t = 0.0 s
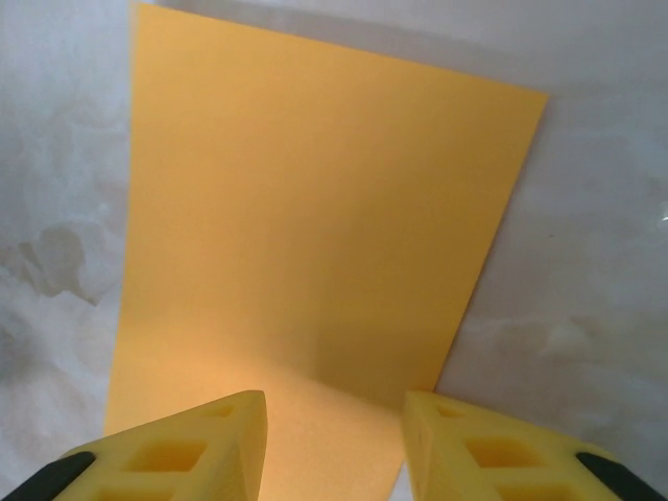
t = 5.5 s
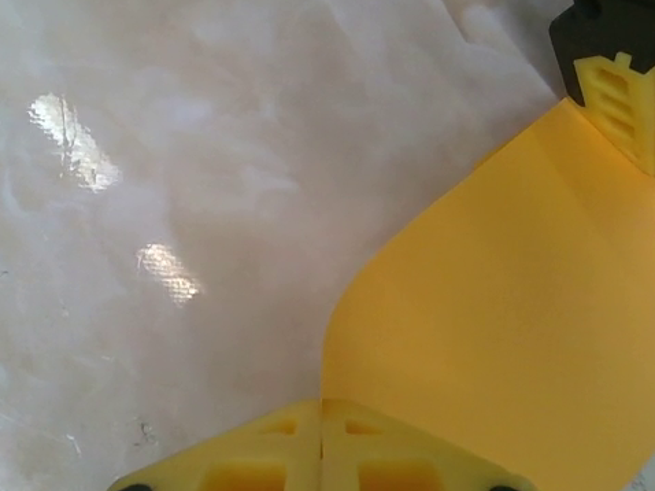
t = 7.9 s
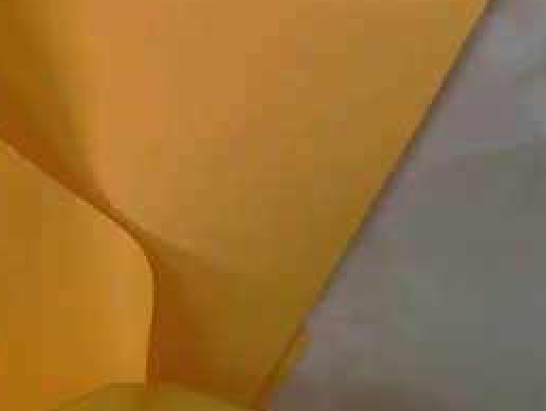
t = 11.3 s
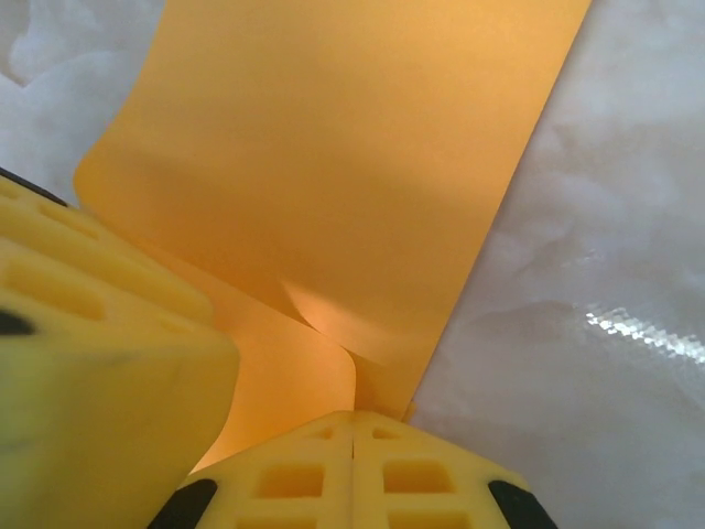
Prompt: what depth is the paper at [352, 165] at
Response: around 92mm

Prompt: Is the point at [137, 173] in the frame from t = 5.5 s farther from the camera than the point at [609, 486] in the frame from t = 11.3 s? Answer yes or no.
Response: yes

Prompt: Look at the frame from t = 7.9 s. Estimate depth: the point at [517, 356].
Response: around 94mm

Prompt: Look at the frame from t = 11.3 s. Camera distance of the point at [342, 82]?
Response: around 93mm

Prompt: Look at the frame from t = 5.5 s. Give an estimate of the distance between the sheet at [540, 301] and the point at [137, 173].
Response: around 111mm

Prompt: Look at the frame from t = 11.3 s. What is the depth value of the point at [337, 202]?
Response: around 94mm

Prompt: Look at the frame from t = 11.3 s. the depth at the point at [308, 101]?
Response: around 95mm

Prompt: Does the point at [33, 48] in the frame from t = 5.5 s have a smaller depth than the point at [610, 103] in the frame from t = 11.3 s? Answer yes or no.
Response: no

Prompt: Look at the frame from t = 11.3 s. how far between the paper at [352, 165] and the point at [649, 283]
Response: around 61mm

